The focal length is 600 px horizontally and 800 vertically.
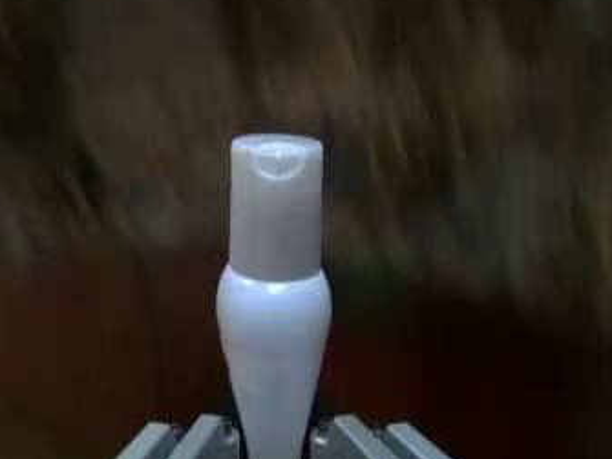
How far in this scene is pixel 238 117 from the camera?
0.311 m

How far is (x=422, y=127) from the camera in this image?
0.918 feet

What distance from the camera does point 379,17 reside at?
0.265 metres

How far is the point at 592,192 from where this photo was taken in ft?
0.852

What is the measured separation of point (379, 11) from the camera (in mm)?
264

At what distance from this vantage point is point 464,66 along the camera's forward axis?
26.0cm

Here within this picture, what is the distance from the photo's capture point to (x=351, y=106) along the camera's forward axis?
0.952 ft
